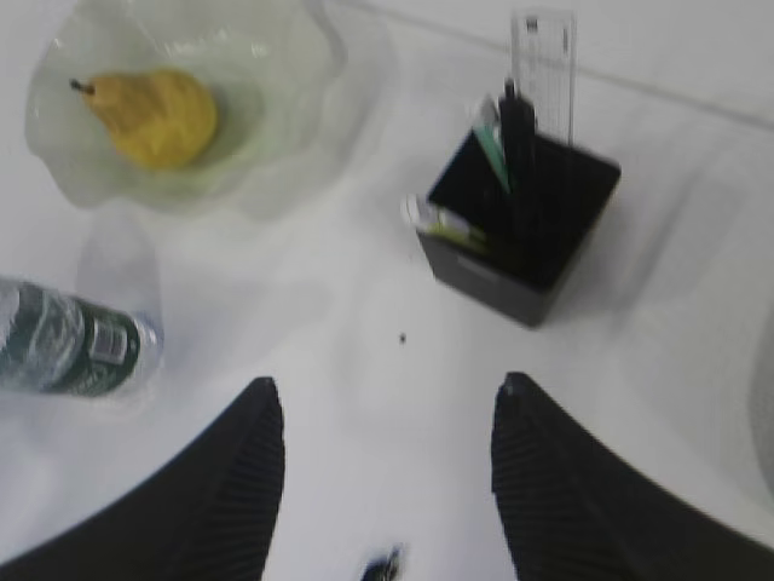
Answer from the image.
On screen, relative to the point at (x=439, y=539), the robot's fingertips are higher.
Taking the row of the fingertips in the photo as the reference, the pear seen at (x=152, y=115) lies above it.
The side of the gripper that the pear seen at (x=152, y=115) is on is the left.
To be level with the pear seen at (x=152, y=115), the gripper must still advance 30.7 centimetres.
